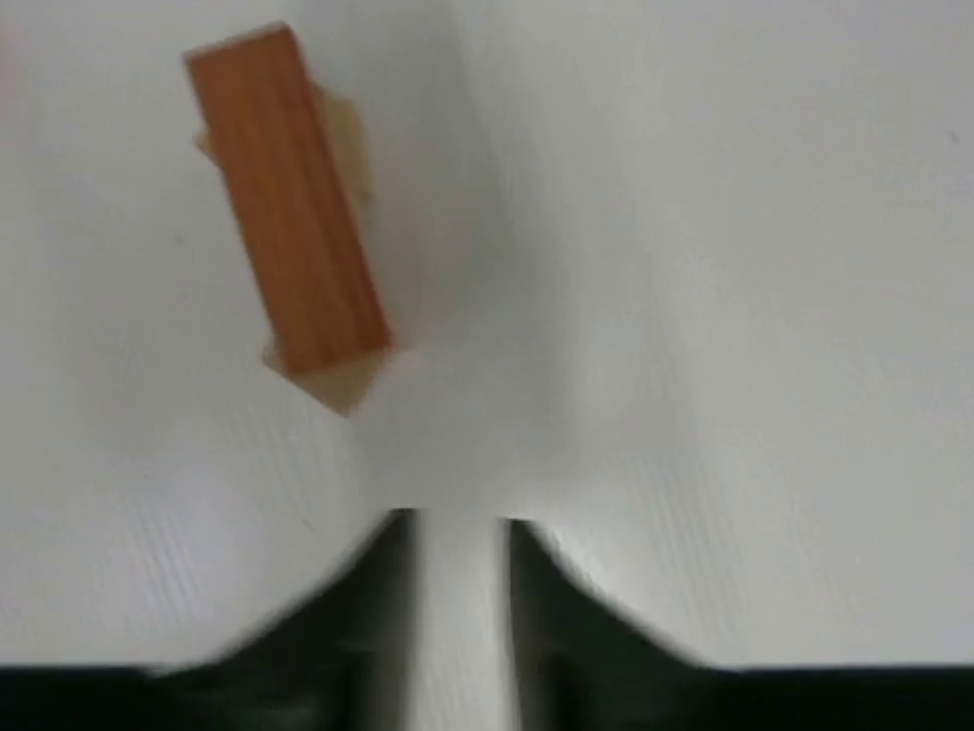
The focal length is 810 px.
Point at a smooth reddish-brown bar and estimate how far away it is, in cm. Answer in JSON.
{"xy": [252, 80], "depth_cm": 20.8}
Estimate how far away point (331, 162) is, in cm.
21.3
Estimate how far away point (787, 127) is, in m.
0.29
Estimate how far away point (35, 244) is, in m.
0.30
